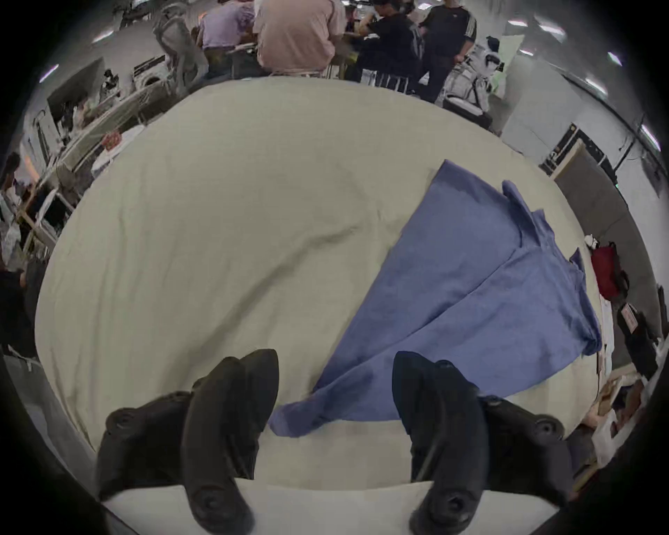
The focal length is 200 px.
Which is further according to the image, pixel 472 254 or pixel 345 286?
pixel 472 254

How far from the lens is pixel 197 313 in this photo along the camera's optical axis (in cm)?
15.6

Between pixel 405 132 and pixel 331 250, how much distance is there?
1.257 feet

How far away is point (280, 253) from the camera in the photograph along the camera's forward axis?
0.644 feet

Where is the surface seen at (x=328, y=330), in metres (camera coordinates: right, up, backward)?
(-0.005, -0.054, -0.165)

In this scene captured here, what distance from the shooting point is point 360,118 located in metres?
0.378

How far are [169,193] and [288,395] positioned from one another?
0.318 metres

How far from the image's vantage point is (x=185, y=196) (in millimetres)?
220

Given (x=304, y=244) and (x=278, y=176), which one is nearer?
(x=304, y=244)

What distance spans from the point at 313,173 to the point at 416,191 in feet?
0.512

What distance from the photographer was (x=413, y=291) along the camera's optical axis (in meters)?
0.193

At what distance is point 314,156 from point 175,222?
225 mm

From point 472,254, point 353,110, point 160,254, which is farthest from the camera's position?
point 353,110

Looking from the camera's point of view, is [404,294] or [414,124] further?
[414,124]

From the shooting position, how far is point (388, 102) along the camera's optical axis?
1.597 ft

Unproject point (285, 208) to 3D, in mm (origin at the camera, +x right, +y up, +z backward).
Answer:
(-58, 71, -225)

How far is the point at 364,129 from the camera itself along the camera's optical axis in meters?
0.351

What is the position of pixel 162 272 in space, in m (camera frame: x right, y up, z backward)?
(-0.193, -0.005, -0.168)

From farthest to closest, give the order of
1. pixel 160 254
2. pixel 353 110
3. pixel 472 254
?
pixel 353 110 > pixel 472 254 > pixel 160 254

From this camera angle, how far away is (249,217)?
0.214m

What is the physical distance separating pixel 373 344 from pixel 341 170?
0.786 ft

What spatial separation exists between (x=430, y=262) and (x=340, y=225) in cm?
11.2

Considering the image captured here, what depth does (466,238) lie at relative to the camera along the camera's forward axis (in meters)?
0.235
